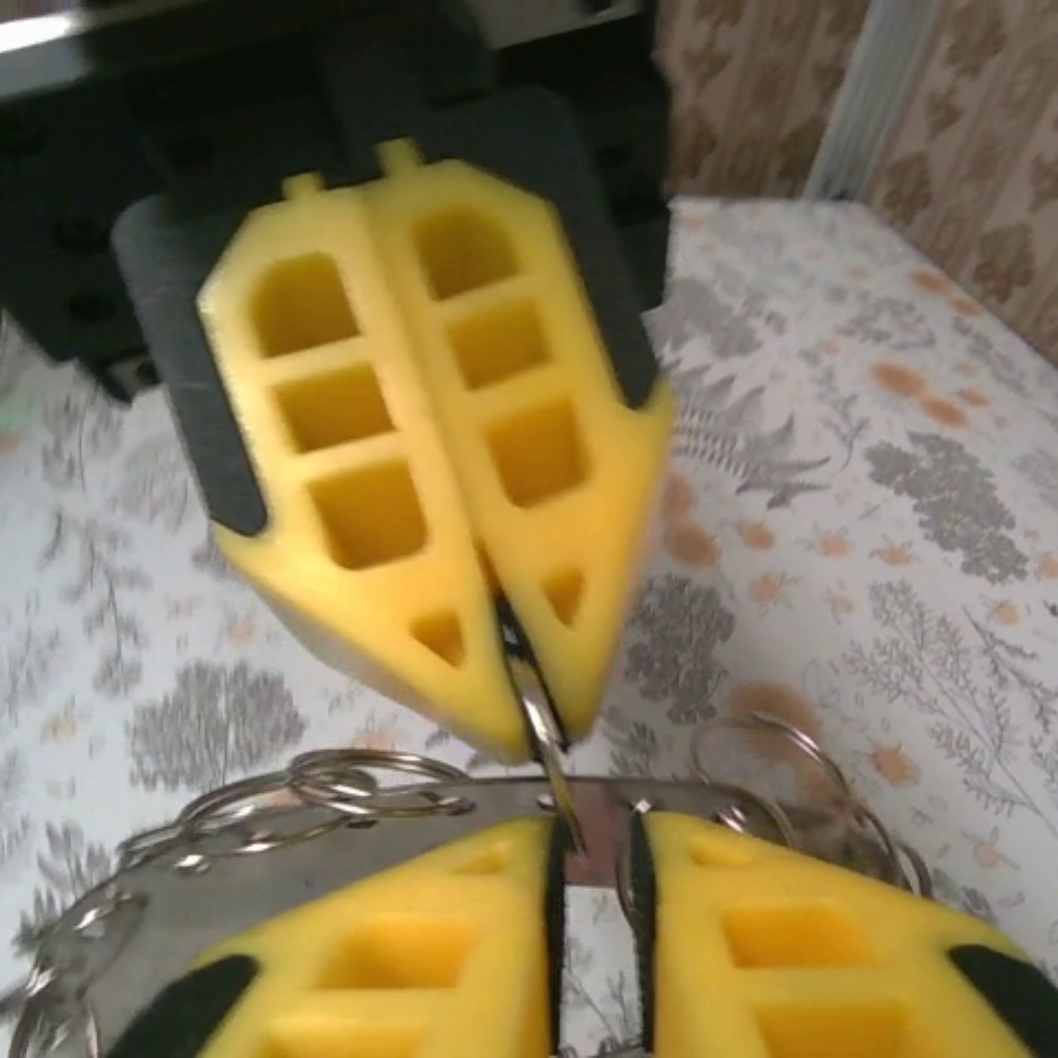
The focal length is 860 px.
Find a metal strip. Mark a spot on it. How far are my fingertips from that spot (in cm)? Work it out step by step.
Where the fingertips would meet: pixel (601, 856), depth ≈ 9.3 cm
Metal strip: pixel (895, 34), depth ≈ 78.6 cm
Ahead = object depth − fingertip depth = 78.6 − 9.3 = 69.3 cm
Right of the fingertips ≈ 28.1 cm
Down from the fingertips ≈ -49.1 cm
Straight-line distance = √(ahead² + right² + down²) = √(69.3² + 28.1² + (-49.1)²) = 89.5 cm
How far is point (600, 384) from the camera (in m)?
0.09
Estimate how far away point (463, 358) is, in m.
0.10
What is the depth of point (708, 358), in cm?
57.8
